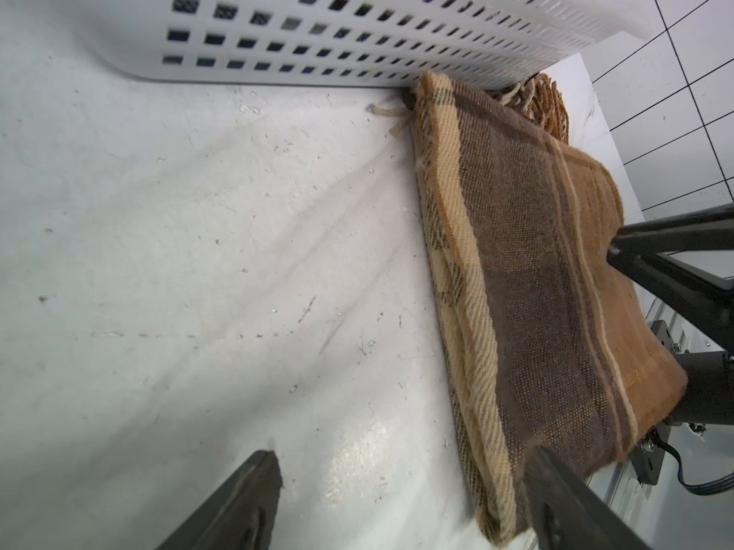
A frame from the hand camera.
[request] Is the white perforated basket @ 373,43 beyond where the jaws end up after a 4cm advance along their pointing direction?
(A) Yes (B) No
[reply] (A) Yes
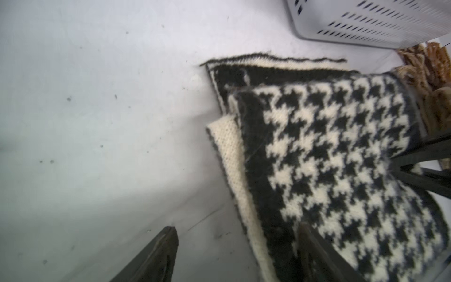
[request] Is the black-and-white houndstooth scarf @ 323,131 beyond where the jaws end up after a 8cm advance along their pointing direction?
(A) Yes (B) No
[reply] (B) No
